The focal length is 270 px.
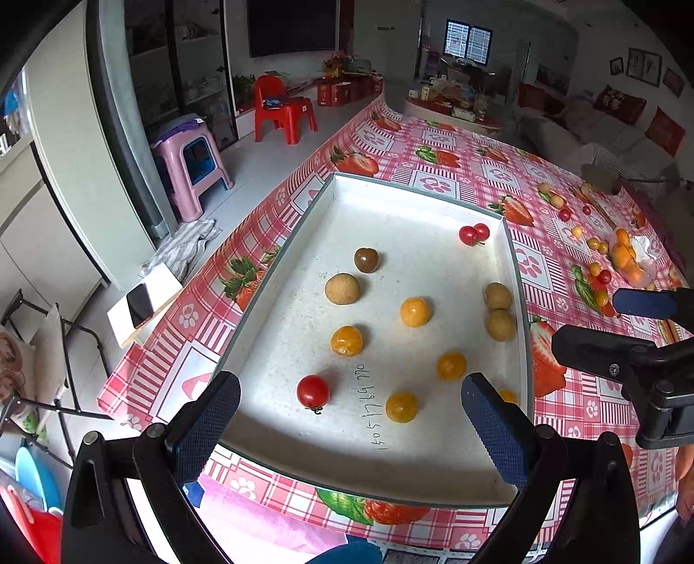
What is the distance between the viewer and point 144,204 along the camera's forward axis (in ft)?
2.88

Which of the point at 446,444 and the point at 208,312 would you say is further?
the point at 208,312

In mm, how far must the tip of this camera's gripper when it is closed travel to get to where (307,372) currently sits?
63

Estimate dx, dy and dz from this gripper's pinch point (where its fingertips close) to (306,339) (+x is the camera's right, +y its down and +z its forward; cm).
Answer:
(-3.3, -0.2, 6.8)

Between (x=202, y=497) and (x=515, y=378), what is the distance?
244mm

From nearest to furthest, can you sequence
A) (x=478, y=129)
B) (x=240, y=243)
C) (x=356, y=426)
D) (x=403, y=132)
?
(x=356, y=426) < (x=240, y=243) < (x=403, y=132) < (x=478, y=129)

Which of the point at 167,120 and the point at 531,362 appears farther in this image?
the point at 167,120

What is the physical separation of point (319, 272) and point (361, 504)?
19.0cm

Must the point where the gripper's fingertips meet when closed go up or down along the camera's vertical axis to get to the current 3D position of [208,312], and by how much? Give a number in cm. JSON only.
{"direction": "up", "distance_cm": 2.3}

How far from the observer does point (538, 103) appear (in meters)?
2.12

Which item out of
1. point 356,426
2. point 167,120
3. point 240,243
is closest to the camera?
point 356,426

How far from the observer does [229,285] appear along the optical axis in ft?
0.68

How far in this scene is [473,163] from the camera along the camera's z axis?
1.415ft

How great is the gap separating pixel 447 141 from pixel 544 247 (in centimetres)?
33.8

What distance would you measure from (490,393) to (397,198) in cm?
25.3

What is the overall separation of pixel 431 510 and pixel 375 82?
4.19m

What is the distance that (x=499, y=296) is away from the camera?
21.2cm

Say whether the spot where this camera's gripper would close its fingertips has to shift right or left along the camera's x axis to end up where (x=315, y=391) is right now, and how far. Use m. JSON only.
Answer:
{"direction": "left", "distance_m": 0.021}

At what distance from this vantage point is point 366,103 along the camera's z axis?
2.66m

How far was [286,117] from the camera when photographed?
1.56 metres

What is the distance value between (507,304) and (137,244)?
1313 millimetres

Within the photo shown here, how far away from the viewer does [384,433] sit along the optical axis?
0.525 feet

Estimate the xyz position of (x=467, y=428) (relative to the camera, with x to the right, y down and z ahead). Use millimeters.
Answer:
(84, 94, 162)

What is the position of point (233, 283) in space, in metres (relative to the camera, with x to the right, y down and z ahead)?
(-0.098, -0.011, 0.209)

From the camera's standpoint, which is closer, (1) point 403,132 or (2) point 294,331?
(2) point 294,331

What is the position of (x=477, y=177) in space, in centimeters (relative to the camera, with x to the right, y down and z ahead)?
(22.1, -20.6, 39.3)

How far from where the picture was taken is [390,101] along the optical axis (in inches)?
113.23
